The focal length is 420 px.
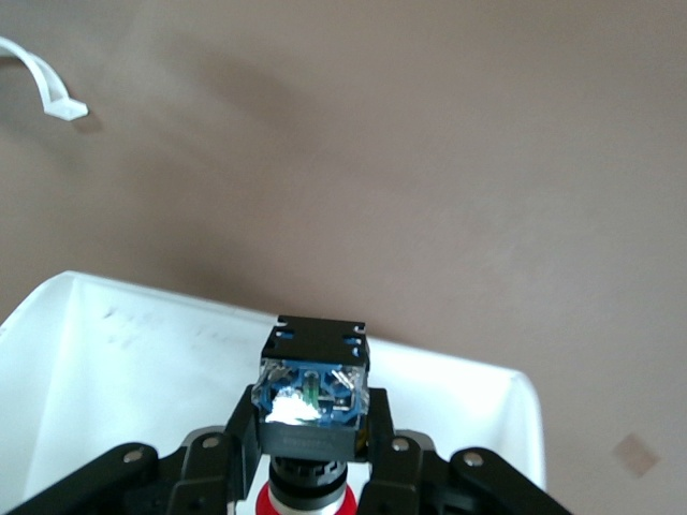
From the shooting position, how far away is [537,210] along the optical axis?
1.143 ft

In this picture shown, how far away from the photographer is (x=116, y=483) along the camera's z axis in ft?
0.327

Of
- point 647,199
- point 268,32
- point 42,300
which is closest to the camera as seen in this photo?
point 42,300

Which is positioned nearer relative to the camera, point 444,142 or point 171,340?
point 171,340

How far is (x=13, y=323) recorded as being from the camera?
0.680ft

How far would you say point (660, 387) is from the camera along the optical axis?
13.11 inches

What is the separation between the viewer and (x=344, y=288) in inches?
14.25

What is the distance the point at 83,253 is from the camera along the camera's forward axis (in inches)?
15.22

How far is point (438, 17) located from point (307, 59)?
12.1cm

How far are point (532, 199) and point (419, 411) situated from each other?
0.218 m

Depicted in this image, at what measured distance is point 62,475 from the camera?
0.754ft

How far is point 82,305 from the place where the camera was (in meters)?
0.229

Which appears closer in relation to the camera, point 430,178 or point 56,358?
point 56,358

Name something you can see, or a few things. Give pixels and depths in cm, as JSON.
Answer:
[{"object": "red button", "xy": [310, 392], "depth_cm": 13.6}]

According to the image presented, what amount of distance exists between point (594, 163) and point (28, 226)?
516 millimetres

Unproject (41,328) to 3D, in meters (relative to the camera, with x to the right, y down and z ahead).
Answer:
(-0.162, 0.037, 0.219)

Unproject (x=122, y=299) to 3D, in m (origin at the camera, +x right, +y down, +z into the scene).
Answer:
(-0.123, 0.022, 0.227)

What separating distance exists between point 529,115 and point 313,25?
0.679ft
